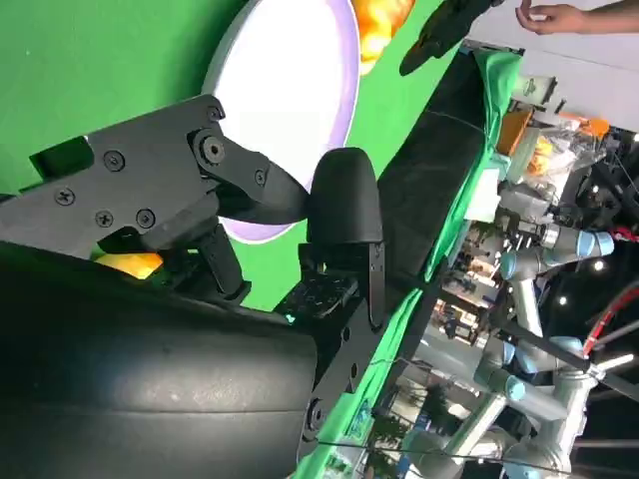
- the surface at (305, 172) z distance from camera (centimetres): 35.6
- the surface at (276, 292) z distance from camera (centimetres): 43.0
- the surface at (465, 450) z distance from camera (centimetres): 113.5
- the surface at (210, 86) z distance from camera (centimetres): 20.7
